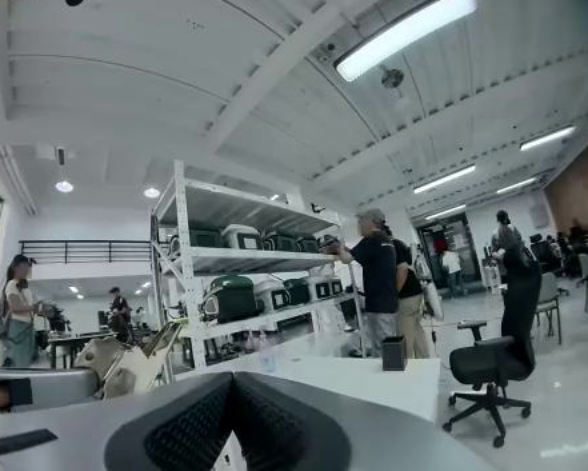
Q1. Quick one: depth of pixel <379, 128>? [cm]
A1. Around 246.7 centimeters

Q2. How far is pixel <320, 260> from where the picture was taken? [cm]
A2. Around 191.3 centimeters

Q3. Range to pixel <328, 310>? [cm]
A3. Around 245.1 centimeters

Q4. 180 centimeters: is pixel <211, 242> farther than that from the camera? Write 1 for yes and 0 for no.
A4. 0

